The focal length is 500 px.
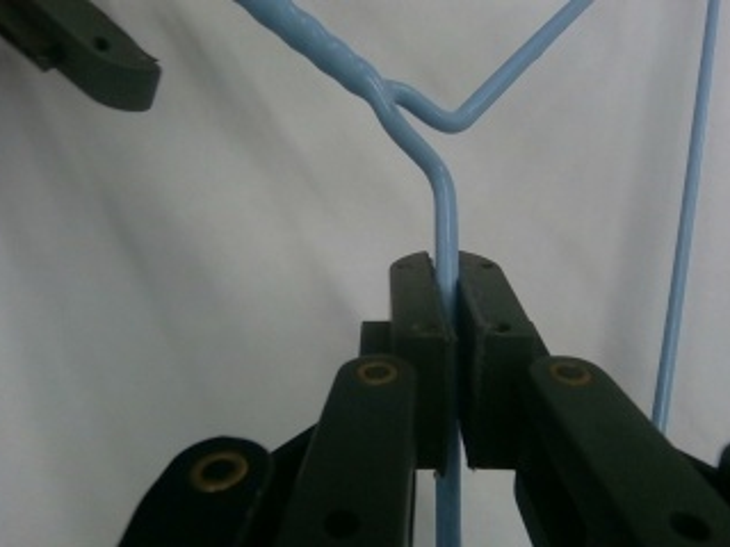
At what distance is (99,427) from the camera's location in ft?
0.538

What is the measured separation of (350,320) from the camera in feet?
0.551

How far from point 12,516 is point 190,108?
152 millimetres

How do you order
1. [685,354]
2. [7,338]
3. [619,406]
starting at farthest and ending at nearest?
[7,338] → [685,354] → [619,406]

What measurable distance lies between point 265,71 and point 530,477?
0.186m

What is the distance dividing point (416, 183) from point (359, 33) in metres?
0.075

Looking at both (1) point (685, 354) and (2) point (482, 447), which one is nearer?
(2) point (482, 447)

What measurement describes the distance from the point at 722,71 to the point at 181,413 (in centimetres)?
24.0

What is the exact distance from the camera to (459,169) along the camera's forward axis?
183 millimetres

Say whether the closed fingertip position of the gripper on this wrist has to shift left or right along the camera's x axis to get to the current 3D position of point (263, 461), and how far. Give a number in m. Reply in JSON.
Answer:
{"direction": "left", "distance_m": 0.027}

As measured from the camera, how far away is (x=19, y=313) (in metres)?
0.179

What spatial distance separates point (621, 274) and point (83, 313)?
0.612 feet

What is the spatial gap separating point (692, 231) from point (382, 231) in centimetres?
11.0

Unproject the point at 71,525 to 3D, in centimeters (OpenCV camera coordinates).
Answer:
(-8.9, 7.7, 15.5)

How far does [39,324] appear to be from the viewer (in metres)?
0.177

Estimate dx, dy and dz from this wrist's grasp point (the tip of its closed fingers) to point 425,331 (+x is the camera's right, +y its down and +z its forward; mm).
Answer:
(-6, 3, -35)

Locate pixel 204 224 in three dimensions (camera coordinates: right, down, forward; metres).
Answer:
(-0.058, -0.018, 0.184)

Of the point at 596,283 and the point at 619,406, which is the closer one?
the point at 619,406

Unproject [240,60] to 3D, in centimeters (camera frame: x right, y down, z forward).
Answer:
(-5.1, -8.8, 20.7)

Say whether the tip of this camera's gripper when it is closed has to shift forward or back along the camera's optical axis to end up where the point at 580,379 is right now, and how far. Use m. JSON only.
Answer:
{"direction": "back", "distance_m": 0.044}

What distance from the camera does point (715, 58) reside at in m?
0.191

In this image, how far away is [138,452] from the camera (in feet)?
0.527

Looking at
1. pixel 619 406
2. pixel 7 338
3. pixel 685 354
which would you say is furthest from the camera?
pixel 7 338

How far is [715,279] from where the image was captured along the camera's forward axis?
162mm

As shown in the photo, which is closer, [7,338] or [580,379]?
[580,379]

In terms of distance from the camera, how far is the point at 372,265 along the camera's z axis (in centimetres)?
17.4

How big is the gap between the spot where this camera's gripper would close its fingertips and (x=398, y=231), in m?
0.069
